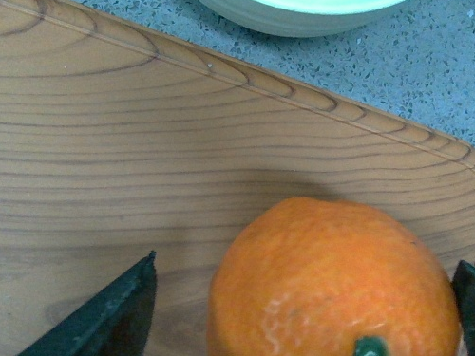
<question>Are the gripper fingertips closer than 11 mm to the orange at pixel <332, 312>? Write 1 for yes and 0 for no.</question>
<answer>0</answer>
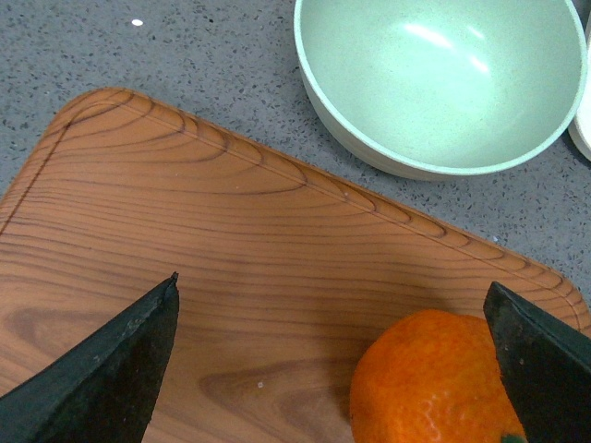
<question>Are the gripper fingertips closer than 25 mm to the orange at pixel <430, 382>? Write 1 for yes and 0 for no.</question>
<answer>0</answer>
